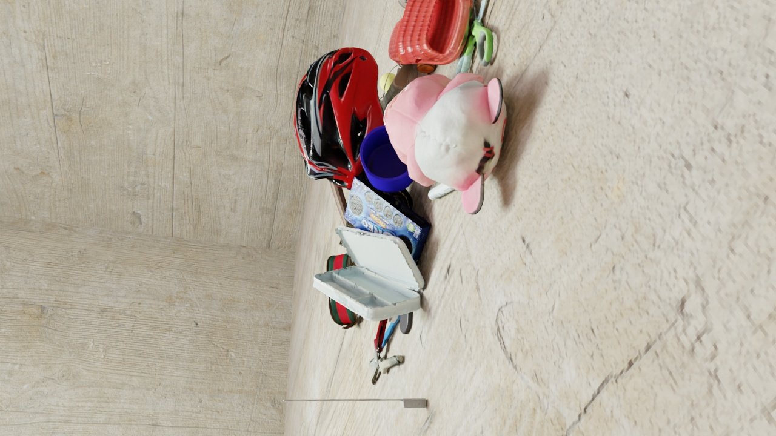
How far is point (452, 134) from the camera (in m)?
0.586
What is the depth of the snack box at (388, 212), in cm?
84.8
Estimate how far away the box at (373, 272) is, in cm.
84.5
